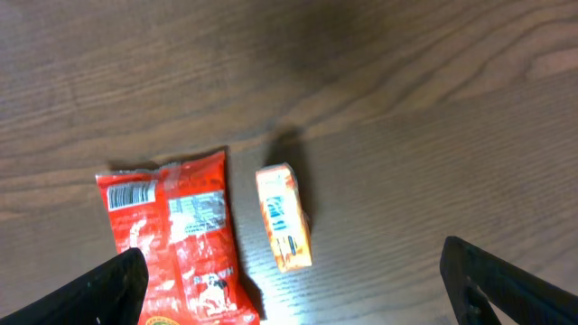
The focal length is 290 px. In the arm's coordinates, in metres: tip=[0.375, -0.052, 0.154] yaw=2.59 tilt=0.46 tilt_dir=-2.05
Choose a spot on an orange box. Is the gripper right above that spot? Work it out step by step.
Orange box: pixel (284, 216)
Going straight down, the gripper lands at: (292, 215)
Error right in the image ~ -0.007 m
Error up in the image ~ -0.001 m
Image right, in the arm's axes = (cos(yaw), sin(yaw)) = (cos(2.59), sin(2.59)) = (-0.852, 0.524)
Image up, in the arm's axes = (-sin(yaw), cos(yaw)) = (-0.524, -0.852)
Move = error right * image right + error up * image up = -0.007 * (-0.852, 0.524) + (-0.001) * (-0.524, -0.852) = (0.006, -0.003) m
New position = tip + move = (0.375, -0.052) + (0.006, -0.003) = (0.381, -0.055) m
Length of the move = sqrt(0.006**2 + (-0.003)**2) = 0.007 m
Lined up (within 0.02 m)? 0.007 < 0.02, so yes
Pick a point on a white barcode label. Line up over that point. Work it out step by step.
White barcode label: pixel (129, 194)
Going straight down, the gripper lands at: (292, 215)
Error right in the image ~ -0.133 m
Error up in the image ~ 0.011 m
Image right, in the arm's axes = (cos(yaw), sin(yaw)) = (cos(2.59), sin(2.59)) = (-0.852, 0.524)
Image up, in the arm's axes = (-sin(yaw), cos(yaw)) = (-0.524, -0.852)
Move = error right * image right + error up * image up = -0.133 * (-0.852, 0.524) + 0.011 * (-0.524, -0.852) = (0.108, -0.079) m
New position = tip + move = (0.375, -0.052) + (0.108, -0.079) = (0.483, -0.131) m
Length of the move = sqrt(0.108**2 + (-0.079)**2) = 0.134 m
Lined up already (within 0.02 m)? 0.134 >= 0.02, so no
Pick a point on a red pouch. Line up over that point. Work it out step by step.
Red pouch: pixel (165, 203)
Going straight down, the gripper lands at: (292, 215)
Error right in the image ~ -0.101 m
Error up in the image ~ 0.005 m
Image right, in the arm's axes = (cos(yaw), sin(yaw)) = (cos(2.59), sin(2.59)) = (-0.852, 0.524)
Image up, in the arm's axes = (-sin(yaw), cos(yaw)) = (-0.524, -0.852)
Move = error right * image right + error up * image up = -0.101 * (-0.852, 0.524) + 0.005 * (-0.524, -0.852) = (0.083, -0.057) m
New position = tip + move = (0.375, -0.052) + (0.083, -0.057) = (0.458, -0.109) m
Length of the move = sqrt(0.083**2 + (-0.057)**2) = 0.101 m
Lined up already (within 0.02 m)? 0.101 >= 0.02, so no
